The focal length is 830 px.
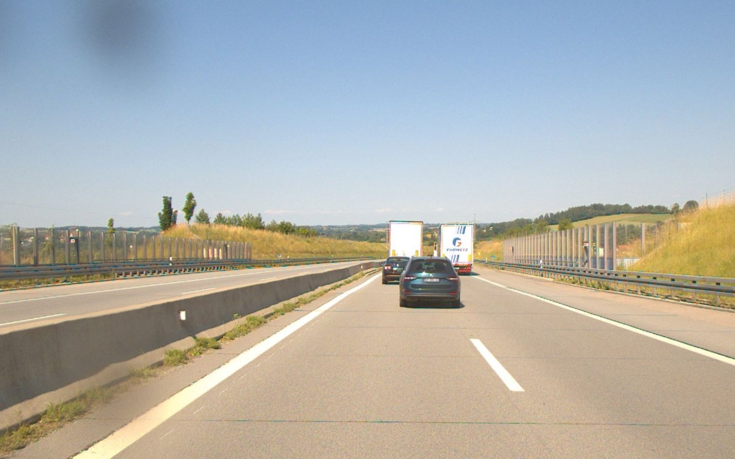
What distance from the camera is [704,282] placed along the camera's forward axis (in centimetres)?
3007

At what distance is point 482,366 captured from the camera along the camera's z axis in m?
11.3

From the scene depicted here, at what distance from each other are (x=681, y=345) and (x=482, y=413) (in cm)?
765

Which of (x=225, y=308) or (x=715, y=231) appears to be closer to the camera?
(x=225, y=308)

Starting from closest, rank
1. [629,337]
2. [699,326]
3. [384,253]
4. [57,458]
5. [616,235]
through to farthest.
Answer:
[57,458] → [629,337] → [699,326] → [616,235] → [384,253]

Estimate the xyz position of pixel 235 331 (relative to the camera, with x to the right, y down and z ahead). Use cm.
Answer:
(-242, 179, 1543)

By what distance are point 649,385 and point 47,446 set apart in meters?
6.60

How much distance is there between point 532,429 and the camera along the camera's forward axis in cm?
719

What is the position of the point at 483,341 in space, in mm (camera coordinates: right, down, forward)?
(2065, 1899, 14642)

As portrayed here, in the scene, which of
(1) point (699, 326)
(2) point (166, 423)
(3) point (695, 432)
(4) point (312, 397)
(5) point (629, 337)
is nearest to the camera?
(3) point (695, 432)

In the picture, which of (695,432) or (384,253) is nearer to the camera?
(695,432)

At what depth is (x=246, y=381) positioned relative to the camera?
32.6 ft

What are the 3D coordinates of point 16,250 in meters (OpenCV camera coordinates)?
(-17.06, 0.97, 41.54)

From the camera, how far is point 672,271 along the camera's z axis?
3370 centimetres

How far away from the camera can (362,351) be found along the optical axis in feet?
43.0

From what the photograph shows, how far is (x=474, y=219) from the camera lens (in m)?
64.1

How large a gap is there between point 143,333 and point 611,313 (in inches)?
574

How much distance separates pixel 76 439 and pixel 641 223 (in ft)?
138

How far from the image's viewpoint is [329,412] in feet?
26.5

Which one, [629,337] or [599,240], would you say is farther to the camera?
[599,240]

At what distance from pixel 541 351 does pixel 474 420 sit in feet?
19.6

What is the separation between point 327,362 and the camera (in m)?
11.8

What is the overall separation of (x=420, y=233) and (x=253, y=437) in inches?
2208
